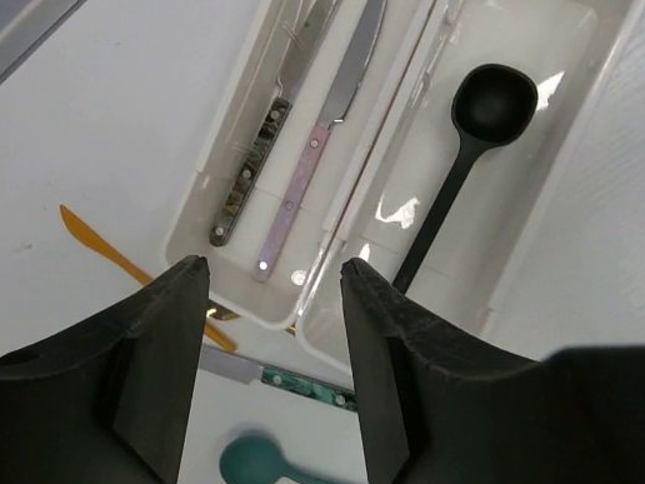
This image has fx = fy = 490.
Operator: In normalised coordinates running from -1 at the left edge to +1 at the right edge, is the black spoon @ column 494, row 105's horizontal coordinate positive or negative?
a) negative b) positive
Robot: b
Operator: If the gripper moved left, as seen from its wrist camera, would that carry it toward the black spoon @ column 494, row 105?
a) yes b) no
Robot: b
